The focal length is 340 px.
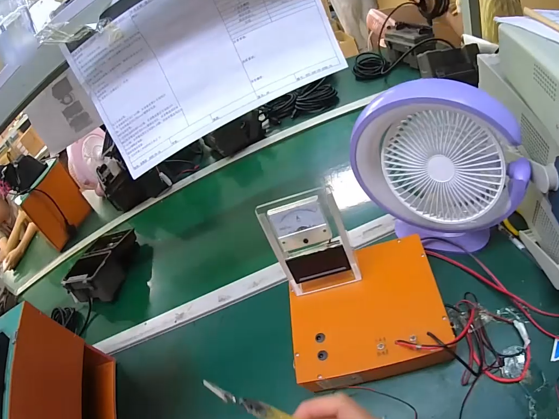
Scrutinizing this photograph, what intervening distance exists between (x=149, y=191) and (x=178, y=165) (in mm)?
114

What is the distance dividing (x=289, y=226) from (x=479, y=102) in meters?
0.27

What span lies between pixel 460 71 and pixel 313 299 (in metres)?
0.69

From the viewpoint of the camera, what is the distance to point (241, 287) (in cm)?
59.0

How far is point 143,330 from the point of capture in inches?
24.04

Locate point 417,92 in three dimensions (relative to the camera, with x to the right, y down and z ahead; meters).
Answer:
(0.149, -0.135, 0.337)

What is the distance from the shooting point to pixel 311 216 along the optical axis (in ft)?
1.30

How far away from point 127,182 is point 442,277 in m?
0.85

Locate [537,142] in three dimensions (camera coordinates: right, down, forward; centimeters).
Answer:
(33.3, -9.7, 33.8)

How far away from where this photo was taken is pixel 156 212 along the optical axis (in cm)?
92.4

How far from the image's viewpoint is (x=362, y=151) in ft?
1.40

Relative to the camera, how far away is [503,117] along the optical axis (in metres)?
0.30

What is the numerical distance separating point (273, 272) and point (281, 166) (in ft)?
1.46

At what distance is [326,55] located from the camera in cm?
35.7

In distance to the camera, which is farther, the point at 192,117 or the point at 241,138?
the point at 241,138

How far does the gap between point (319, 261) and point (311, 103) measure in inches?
24.61

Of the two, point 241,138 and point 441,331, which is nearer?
point 441,331

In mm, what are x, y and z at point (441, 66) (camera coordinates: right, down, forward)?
(388, -372, 719)

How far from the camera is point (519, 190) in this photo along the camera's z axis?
33.6 cm

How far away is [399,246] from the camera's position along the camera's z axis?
1.462 feet
